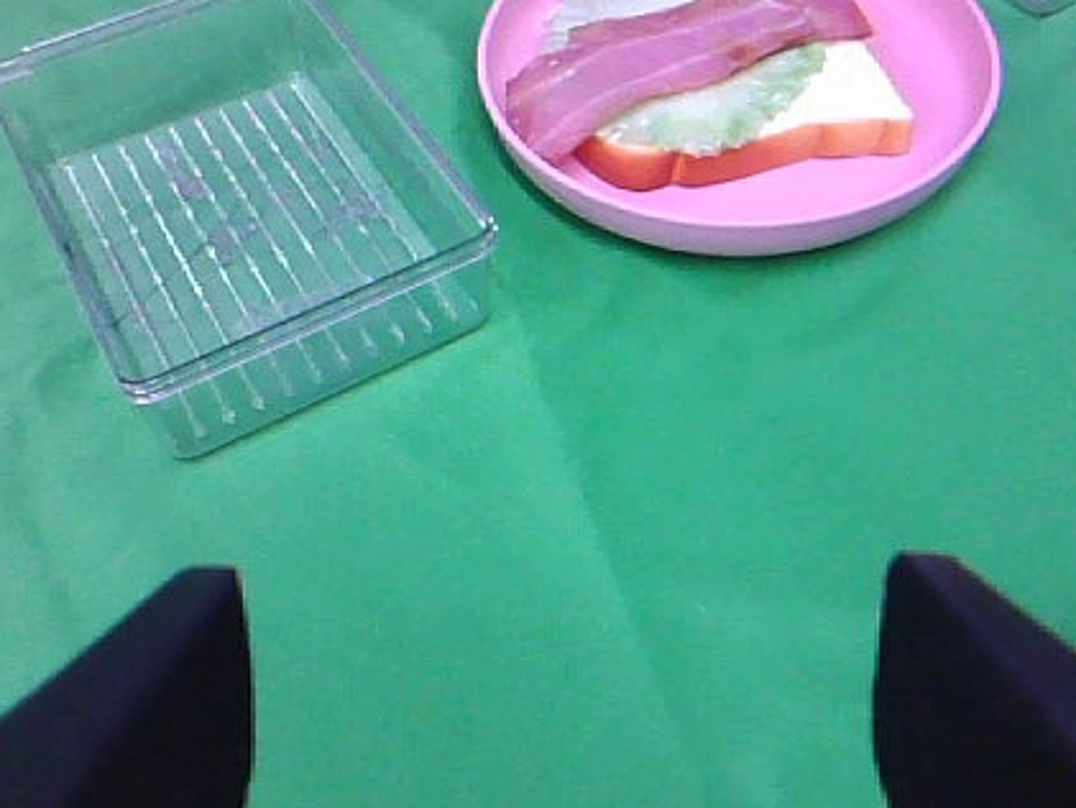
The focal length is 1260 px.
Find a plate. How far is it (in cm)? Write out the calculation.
Location: (934, 42)
Edges: (479, 76), (1000, 76)
Size in the image = 1000 - 479 = 521 px
Physical size ≈ 20.7 cm
Depth = focal length · physical size / size in the image = 1260 · 20.7 / 521 = 50.1 cm
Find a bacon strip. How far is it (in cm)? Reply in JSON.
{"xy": [617, 65], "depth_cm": 51.0}
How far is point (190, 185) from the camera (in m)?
0.52
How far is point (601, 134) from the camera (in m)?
0.50
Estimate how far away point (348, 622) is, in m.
0.39
